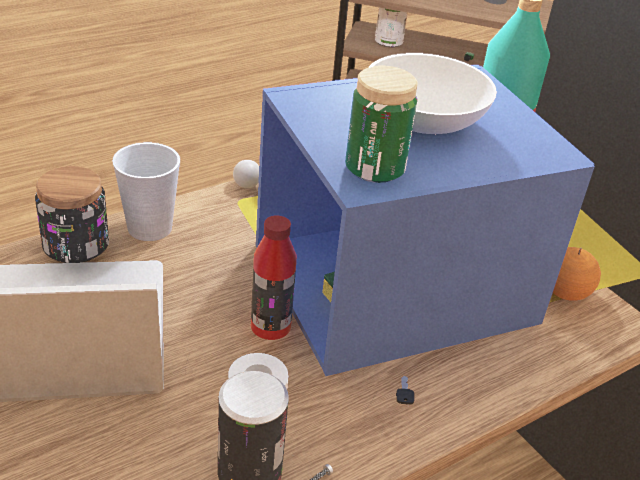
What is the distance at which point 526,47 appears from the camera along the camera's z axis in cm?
116.2

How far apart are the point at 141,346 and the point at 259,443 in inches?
6.43

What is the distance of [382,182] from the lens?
0.882 m

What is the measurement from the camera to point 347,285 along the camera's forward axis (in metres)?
0.908

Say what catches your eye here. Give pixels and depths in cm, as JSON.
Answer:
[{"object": "ball", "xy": [246, 174], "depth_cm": 125.2}, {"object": "key", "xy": [405, 393], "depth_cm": 97.2}]

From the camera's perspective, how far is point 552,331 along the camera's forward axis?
1.082 meters

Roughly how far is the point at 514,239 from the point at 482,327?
13.6 cm

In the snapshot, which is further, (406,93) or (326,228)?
(326,228)

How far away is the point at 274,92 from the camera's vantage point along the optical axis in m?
1.021

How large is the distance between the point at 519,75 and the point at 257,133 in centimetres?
179.9

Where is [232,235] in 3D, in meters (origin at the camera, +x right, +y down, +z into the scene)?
(-0.123, -0.006, 1.186)

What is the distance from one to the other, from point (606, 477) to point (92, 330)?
50.59 inches

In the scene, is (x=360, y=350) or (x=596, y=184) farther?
(x=596, y=184)

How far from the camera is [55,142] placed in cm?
275.1

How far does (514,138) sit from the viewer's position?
98.1 centimetres

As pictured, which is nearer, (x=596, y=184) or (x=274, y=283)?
(x=274, y=283)

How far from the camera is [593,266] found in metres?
1.098

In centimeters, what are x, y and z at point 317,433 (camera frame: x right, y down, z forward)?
(-0.3, 21.1, 92.0)
